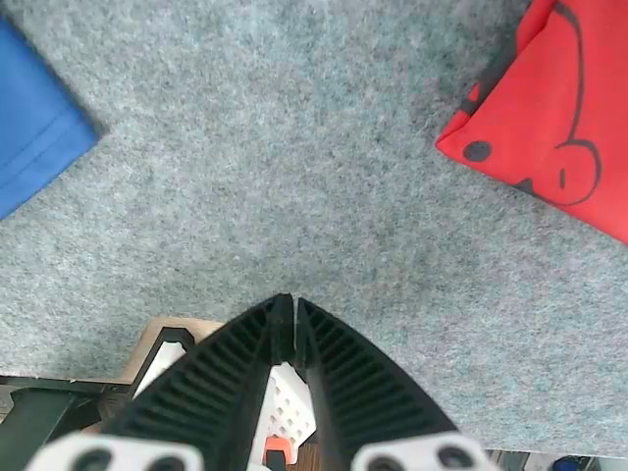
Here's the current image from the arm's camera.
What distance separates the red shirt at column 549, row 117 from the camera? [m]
0.150 meters
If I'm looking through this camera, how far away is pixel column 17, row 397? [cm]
27.5 centimeters
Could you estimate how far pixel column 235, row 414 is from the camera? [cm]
8.8 centimeters
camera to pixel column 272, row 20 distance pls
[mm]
157 millimeters
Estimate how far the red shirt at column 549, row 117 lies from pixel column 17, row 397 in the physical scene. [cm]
32.7 centimeters
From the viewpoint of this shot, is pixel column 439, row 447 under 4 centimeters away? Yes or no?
No
